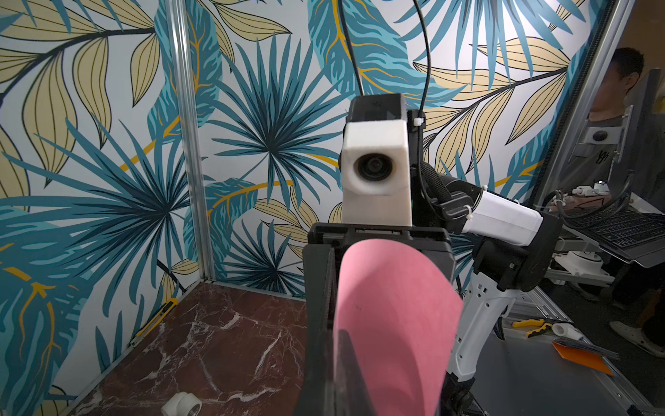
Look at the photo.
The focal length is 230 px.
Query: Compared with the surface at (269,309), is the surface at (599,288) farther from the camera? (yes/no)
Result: yes
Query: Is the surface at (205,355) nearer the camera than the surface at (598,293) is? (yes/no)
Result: yes
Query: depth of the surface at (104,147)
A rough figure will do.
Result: about 0.51 m
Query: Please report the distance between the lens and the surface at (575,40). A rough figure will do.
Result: about 0.53 m
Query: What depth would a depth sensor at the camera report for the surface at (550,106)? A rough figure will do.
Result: about 0.58 m
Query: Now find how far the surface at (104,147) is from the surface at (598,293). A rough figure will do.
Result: about 1.77 m
